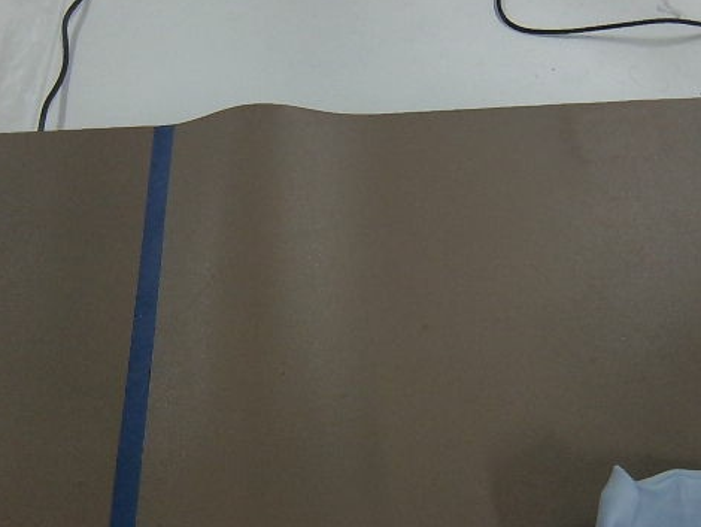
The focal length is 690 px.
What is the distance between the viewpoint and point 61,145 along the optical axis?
14.06 inches

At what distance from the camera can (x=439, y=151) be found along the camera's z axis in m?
0.341

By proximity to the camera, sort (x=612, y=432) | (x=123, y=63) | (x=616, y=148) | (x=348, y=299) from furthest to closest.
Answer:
(x=123, y=63)
(x=616, y=148)
(x=348, y=299)
(x=612, y=432)

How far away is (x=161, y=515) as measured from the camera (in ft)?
0.878

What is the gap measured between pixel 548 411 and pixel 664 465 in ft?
0.160

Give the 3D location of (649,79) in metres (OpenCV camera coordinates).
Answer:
(0.213, -0.131, 0.492)

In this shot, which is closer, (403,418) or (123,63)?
(403,418)

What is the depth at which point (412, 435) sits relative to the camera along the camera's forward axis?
275mm

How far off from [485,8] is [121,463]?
0.421 m

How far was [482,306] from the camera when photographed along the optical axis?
0.300 m

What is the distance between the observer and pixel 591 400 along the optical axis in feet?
0.908

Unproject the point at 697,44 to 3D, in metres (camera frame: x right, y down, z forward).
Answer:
(0.255, -0.161, 0.505)

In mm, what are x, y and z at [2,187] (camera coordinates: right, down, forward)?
(-167, -36, 348)

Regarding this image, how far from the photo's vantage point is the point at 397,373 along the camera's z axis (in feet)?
0.946

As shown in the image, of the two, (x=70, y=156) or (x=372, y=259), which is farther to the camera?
(x=70, y=156)

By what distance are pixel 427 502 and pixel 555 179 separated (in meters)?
0.163

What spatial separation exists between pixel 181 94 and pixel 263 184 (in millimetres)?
208

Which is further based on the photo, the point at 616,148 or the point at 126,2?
the point at 126,2

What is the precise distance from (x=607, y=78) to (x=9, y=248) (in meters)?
0.398

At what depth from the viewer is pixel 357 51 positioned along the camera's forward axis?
521 millimetres

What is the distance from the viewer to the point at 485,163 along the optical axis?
13.24 inches

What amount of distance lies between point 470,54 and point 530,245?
246 millimetres

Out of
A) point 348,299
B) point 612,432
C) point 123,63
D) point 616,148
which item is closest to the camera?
point 612,432
